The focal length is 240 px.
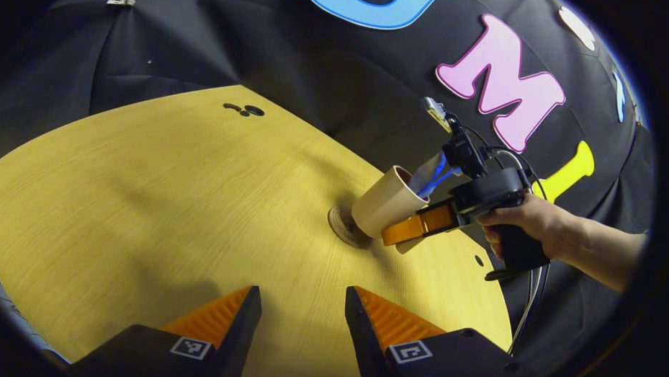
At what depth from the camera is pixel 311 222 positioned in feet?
1.076

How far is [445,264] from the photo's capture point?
473 millimetres

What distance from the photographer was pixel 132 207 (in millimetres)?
170

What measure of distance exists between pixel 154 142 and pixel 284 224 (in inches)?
9.22

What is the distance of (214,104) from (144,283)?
17.57 inches

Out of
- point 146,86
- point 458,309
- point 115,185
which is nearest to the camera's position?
point 115,185

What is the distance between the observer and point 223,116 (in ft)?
1.354

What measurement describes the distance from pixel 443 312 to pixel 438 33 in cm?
66.2

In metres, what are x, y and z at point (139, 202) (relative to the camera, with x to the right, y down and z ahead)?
(-0.205, 0.017, 0.180)

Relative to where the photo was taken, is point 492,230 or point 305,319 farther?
point 492,230

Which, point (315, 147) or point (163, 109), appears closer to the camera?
point (163, 109)

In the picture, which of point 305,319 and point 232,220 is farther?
point 232,220

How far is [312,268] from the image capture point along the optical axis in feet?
0.859

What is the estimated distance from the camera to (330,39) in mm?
459

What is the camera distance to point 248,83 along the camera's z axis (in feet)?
1.943

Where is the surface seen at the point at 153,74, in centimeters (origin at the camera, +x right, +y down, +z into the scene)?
(-51.7, -38.6, 43.8)

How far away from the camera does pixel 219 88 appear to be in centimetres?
50.9

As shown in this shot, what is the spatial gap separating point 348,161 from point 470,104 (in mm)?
369

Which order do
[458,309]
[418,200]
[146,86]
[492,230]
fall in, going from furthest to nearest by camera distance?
[146,86], [458,309], [418,200], [492,230]

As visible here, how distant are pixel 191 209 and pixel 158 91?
55.7 cm

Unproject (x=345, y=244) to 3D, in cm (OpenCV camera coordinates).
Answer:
(1.7, 9.3, 33.3)

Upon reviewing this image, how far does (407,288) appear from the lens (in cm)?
33.1

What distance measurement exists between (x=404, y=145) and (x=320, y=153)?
24.4 centimetres
